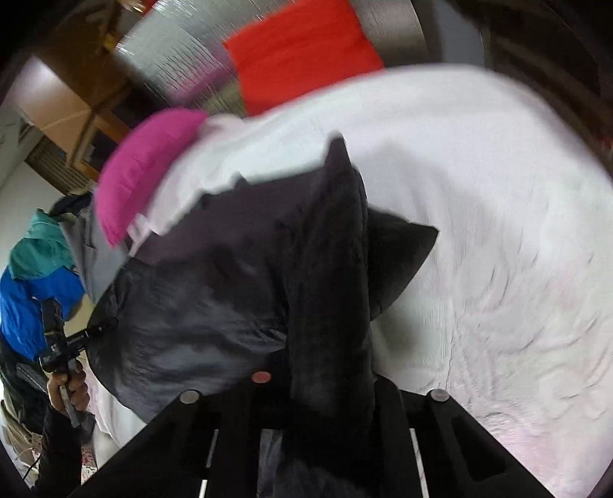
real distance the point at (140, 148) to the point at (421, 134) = 22 in
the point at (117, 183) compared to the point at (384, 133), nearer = the point at (384, 133)
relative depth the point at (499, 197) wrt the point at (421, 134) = -3 in
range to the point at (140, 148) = 15 in
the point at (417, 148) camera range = 9 in
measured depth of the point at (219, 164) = 18 in
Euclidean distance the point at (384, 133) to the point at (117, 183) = 22 in
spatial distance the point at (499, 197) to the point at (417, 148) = 4 in
